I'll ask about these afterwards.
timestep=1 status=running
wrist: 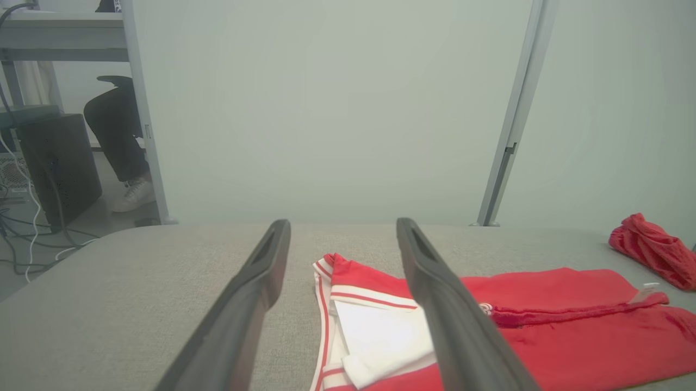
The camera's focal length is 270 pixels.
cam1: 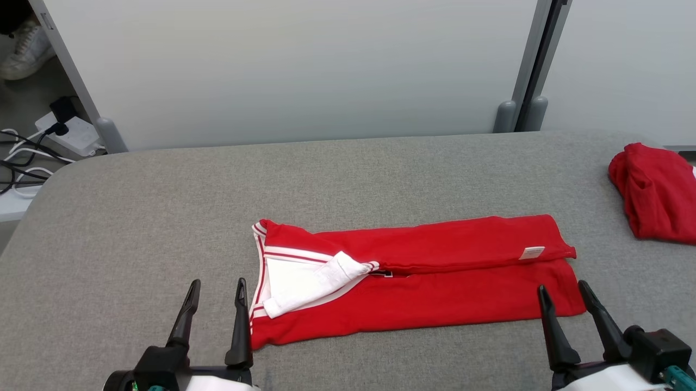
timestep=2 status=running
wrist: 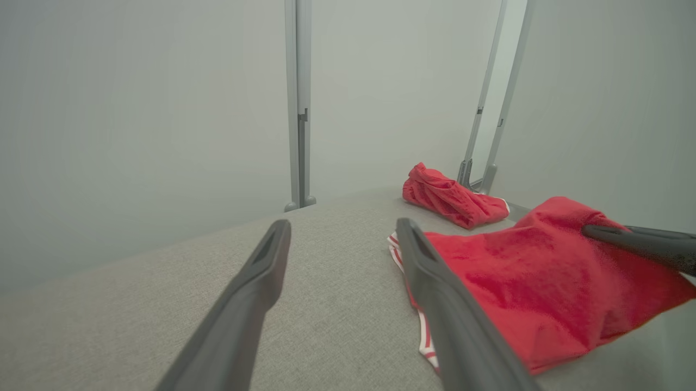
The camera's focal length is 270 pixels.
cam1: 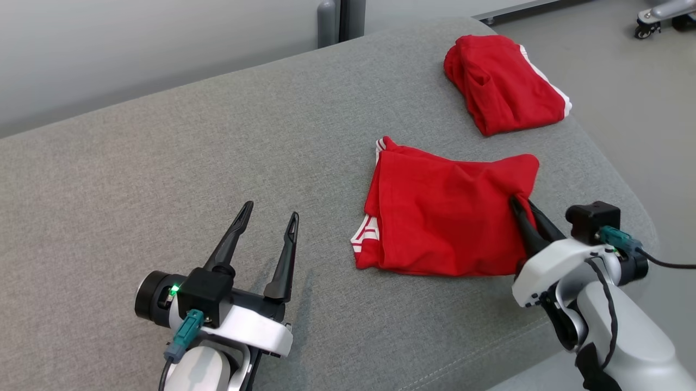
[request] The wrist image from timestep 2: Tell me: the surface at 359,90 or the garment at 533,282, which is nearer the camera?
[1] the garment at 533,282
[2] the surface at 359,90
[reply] 1
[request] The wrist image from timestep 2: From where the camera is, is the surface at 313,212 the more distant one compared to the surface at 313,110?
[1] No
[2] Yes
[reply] 1
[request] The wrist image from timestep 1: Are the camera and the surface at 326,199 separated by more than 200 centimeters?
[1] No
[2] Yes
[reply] 1
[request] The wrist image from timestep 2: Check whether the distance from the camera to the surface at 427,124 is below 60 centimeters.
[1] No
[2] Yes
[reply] 1
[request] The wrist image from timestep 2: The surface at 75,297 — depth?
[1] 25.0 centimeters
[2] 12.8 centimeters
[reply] 1
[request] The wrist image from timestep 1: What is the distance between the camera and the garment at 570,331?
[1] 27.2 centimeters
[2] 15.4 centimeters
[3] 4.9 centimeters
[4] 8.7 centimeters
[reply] 1
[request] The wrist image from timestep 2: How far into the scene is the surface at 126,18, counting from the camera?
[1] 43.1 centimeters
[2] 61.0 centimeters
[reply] 1
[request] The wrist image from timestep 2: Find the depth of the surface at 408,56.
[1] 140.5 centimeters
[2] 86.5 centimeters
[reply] 2
